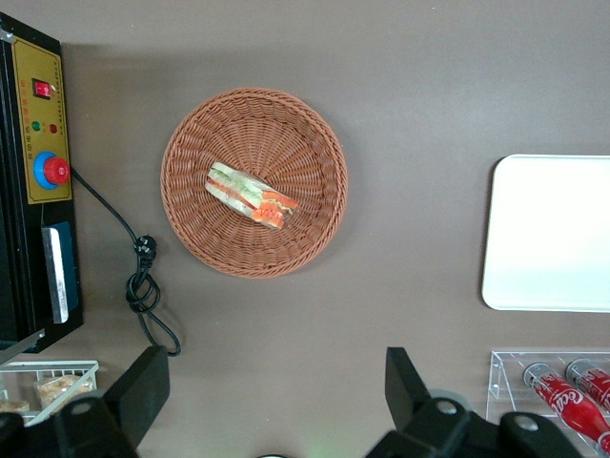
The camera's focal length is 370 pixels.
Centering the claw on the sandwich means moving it 6.6 cm to the left and 4.7 cm up.
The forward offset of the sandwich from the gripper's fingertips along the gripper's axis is 36.7 cm.
